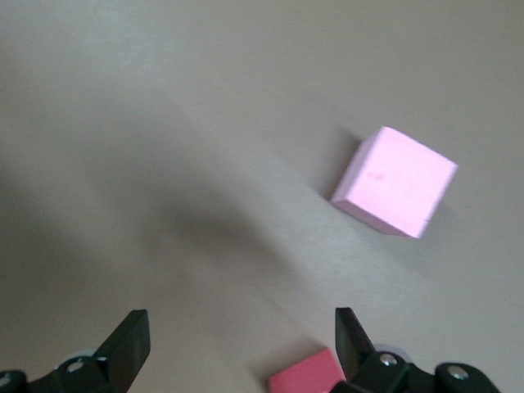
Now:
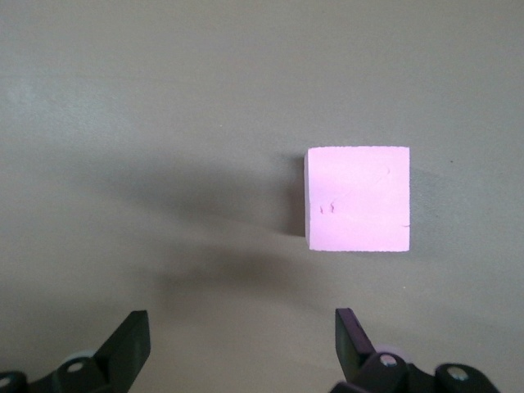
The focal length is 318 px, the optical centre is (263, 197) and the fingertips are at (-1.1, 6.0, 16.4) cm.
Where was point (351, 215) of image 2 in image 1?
[390, 190]
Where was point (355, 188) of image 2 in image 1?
[403, 172]
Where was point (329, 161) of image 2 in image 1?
[395, 142]
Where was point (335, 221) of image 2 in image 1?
[377, 188]
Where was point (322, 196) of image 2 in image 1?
[377, 165]
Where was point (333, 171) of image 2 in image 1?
[394, 151]
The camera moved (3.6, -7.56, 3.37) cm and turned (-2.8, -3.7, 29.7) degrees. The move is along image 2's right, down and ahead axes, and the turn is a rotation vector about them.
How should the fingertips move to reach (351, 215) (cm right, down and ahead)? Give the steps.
Same point in image 1: (390, 190)
Lens distortion: small
Without the rotation = (390, 190) rotated by (2.8, 3.7, -29.7) degrees = (389, 105)
Shift in y = 105 − 215 = -110 px
Pixels from centre = 105 − 197 = -92 px
Depth = (focal length × move down − pixels from centre × move ahead) / shift = (318 × (-7.56) − (-92) × 3.37) / (-110) = (-2404.08 − (-310.04)) / (-110) = -2094.04 / (-110) = 19.0 cm
Right of the camera = (x − centre x) × depth / focal length = (351 − 263) × 19.0 / 318 = 5.3 cm
Down from the camera = (y − centre y) × depth / focal length = (215 − 197) × 19.0 / 318 = 1.1 cm
From the fingertips = (right, down, depth) − fingertips = (5.3, 1.1, 19.0) − (-1.1, 6.0, 16.4) = (6.4, -4.9, 2.6) cm
If I closed now, would that point be between the fingertips? no
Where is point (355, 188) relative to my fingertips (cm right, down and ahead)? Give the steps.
Same point in image 1: (403, 172)
Lens distortion: small
Without the rotation = (403, 172) rotated by (2.8, 3.7, -29.7) degrees = (393, 82)
Shift in y = 82 − 188 = -106 px
Pixels from centre = 82 − 197 = -115 px
Depth = (focal length × move down − pixels from centre × move ahead) / shift = (318 × (-7.56) − (-115) × 3.37) / (-106) = (-2404.08 − (-387.55)) / (-106) = -2016.53 / (-106) = 19.0 cm
Right of the camera = (x − centre x) × depth / focal length = (355 − 263) × 19.0 / 318 = 5.5 cm
Down from the camera = (y − centre y) × depth / focal length = (188 − 197) × 19.0 / 318 = -0.5 cm
From the fingertips = (right, down, depth) − fingertips = (5.5, -0.5, 19.0) − (-1.1, 6.0, 16.4) = (6.6, -6.5, 2.6) cm
If I closed now, would that point be between the fingertips? no
